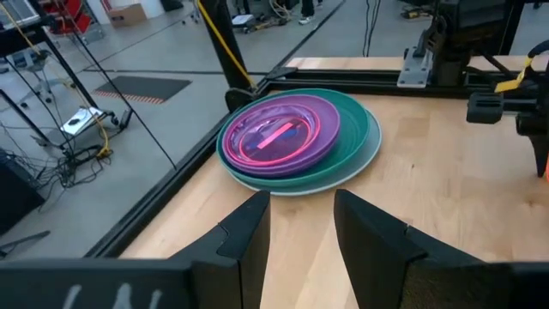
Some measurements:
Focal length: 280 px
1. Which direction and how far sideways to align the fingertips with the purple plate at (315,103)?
55 mm to the right, more or less.
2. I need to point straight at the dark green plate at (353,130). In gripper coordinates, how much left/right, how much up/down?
Move the gripper 108 mm to the right and 52 mm down.
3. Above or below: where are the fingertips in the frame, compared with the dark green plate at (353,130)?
In the frame, the fingertips are below the dark green plate at (353,130).
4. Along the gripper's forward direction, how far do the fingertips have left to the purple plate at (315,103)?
The purple plate at (315,103) is 391 mm ahead.
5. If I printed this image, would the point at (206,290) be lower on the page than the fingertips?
Yes.
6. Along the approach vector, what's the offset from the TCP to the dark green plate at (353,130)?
Around 323 mm to go.
